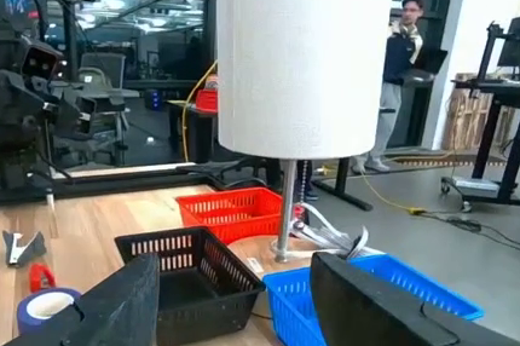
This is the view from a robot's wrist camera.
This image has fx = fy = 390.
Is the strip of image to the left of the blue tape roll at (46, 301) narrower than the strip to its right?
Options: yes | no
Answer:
yes
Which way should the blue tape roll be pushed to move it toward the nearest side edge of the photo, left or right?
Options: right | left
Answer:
left
